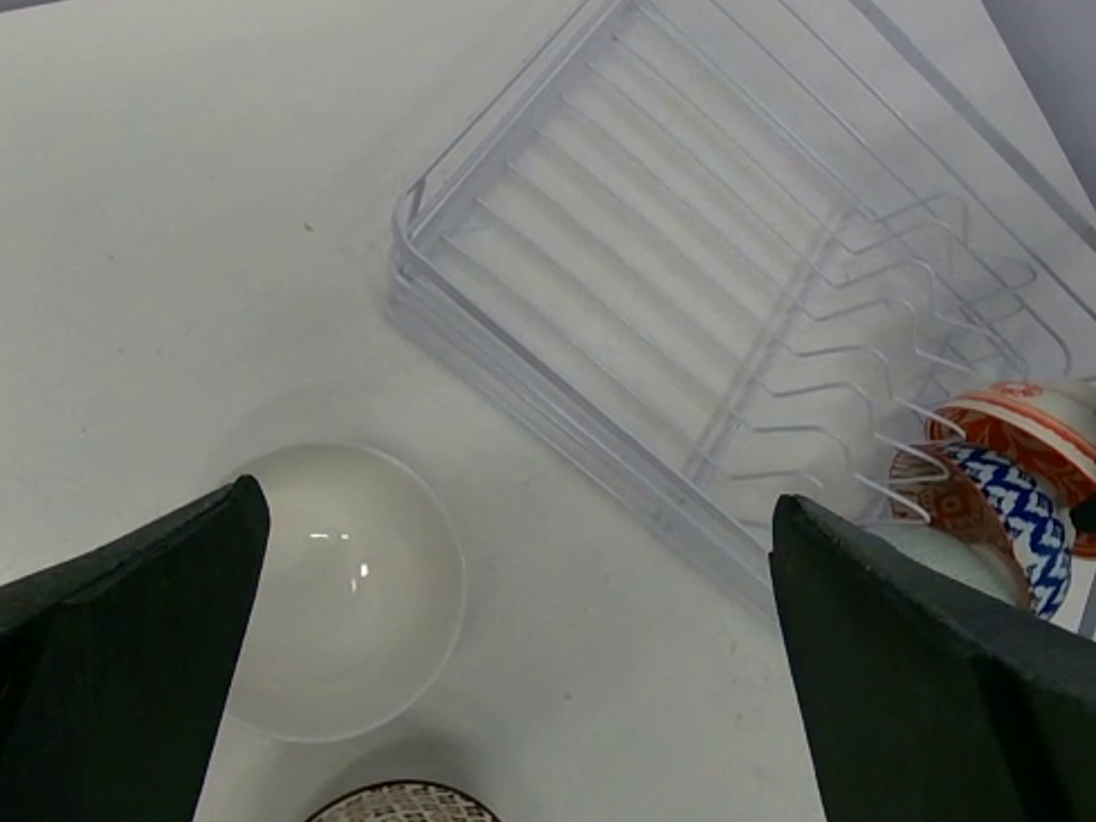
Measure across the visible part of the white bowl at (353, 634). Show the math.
Real size ~ 11.5 cm
Opposite edges: (340, 736), (359, 447)
Size in the image = sqrt((359 - 340)**2 + (736 - 447)**2) = 290 px
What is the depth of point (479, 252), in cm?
48.1
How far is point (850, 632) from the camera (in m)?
0.11
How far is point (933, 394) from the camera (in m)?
0.59
